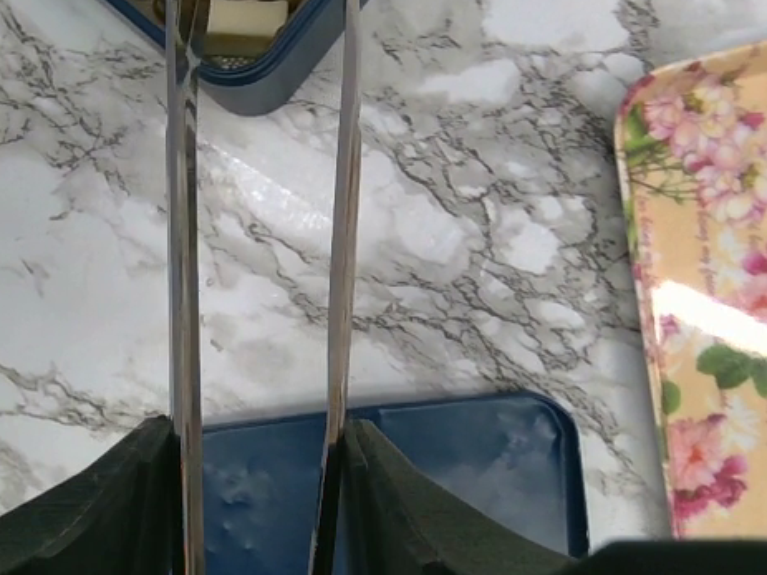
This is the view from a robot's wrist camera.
> Given the gripper's current pointing direction, how far ahead of the fingertips is the floral tray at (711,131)?
That'd be 15.7 cm.
> L/R offset to the floral tray from the tips?
Should be 18.1 cm to the right.
